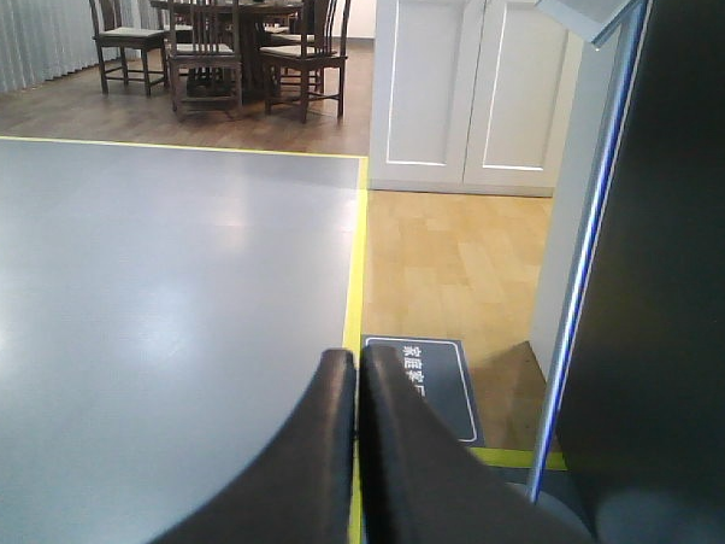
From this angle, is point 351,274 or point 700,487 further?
point 351,274

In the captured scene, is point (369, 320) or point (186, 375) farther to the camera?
point (369, 320)

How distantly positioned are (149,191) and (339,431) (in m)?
3.036

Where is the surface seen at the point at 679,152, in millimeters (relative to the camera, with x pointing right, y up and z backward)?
(483, 182, -913)

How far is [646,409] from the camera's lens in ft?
3.274

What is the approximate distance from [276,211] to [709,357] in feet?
6.985

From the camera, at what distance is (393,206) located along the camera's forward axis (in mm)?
2868

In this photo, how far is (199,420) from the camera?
4.879 ft

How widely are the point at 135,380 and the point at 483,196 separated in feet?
6.548

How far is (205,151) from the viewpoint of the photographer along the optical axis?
3.540 m

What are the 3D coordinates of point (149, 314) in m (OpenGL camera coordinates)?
(-0.680, -0.134, -1.914)

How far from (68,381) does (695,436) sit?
1458mm

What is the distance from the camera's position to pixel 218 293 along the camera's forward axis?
80.38 inches

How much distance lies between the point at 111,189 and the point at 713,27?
8.847 ft

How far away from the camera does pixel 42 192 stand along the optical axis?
2.832 m

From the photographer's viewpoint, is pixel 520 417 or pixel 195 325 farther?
pixel 195 325

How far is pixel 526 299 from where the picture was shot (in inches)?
82.44

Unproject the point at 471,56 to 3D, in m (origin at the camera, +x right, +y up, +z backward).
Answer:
(0.509, 1.009, -2.762)

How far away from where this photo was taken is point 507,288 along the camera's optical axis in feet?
7.097

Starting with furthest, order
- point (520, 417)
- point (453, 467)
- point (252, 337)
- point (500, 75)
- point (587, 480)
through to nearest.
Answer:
point (500, 75) → point (252, 337) → point (520, 417) → point (587, 480) → point (453, 467)

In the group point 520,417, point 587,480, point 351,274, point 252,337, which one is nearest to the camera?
point 587,480

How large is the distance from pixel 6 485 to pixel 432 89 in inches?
91.31

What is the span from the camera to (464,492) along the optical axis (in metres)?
0.071
